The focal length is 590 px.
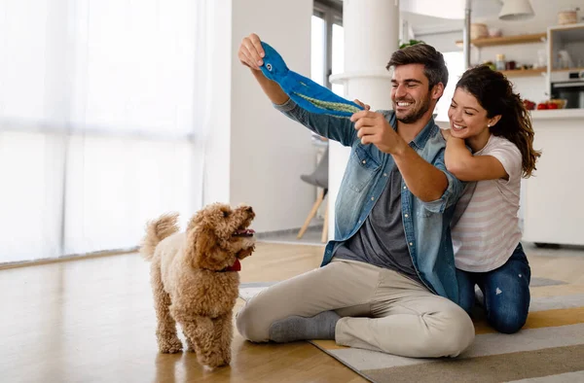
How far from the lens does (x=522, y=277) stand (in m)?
1.97

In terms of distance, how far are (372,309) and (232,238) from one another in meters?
0.57

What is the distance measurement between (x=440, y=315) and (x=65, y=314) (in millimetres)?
1343

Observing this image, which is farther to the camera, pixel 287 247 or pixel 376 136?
pixel 287 247

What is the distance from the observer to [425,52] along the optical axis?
1789 mm

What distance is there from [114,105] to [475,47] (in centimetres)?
527

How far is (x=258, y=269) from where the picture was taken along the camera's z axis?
321 centimetres

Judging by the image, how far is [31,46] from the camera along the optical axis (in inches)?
128

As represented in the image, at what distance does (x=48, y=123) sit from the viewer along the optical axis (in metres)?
3.39

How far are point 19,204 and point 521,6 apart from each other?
12.9 feet

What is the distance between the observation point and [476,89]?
6.15ft

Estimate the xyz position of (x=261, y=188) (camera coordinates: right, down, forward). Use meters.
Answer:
(-0.25, -0.03, 4.88)

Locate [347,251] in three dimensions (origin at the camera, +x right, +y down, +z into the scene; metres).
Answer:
(0.18, 0.19, 1.89)

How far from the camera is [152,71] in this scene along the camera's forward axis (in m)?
3.99

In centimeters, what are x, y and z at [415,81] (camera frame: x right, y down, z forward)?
(37, -33, 178)

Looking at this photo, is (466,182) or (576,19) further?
(576,19)

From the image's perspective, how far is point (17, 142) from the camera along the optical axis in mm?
3236

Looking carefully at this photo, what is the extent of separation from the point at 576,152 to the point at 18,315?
3.76 meters

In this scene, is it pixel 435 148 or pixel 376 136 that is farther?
pixel 435 148

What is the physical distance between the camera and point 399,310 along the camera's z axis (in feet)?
5.67

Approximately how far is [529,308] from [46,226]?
2591 millimetres

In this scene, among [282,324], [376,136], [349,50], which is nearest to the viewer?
[376,136]

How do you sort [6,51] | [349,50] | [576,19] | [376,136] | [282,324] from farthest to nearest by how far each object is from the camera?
1. [576,19]
2. [349,50]
3. [6,51]
4. [282,324]
5. [376,136]
